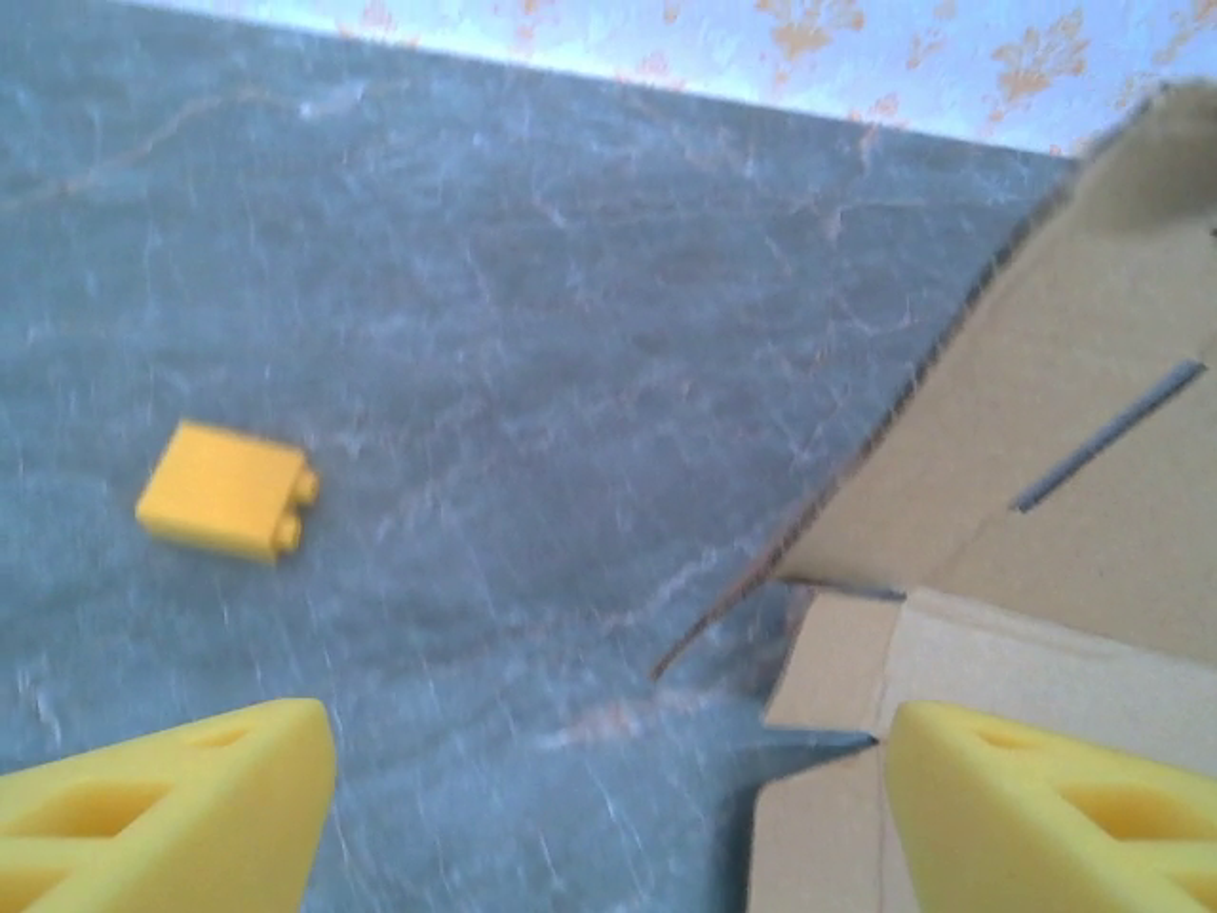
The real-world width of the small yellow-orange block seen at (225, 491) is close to 0.04 m.
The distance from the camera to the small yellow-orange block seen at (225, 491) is 0.22 m.
